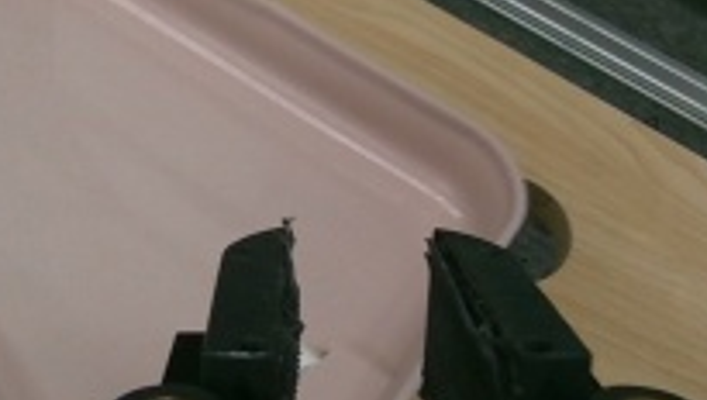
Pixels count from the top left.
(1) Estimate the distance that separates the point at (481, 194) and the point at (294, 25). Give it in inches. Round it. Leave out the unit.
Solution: 3
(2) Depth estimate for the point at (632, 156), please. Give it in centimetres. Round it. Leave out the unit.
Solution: 34
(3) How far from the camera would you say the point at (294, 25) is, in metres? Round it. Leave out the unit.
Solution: 0.21
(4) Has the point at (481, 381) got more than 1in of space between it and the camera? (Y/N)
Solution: Y
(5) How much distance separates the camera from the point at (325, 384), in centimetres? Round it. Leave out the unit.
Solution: 18
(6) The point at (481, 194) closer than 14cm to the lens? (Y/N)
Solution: N
